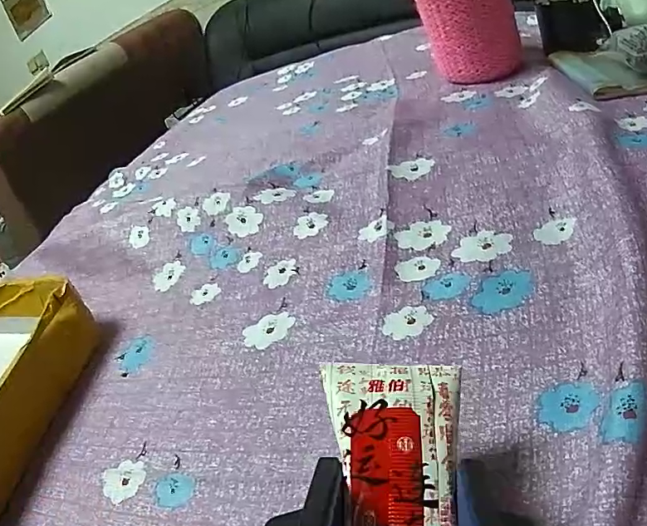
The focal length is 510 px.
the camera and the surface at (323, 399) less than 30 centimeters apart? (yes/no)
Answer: yes
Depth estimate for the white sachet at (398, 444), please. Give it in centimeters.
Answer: 11.1 centimeters
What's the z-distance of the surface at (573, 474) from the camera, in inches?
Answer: 4.9 inches
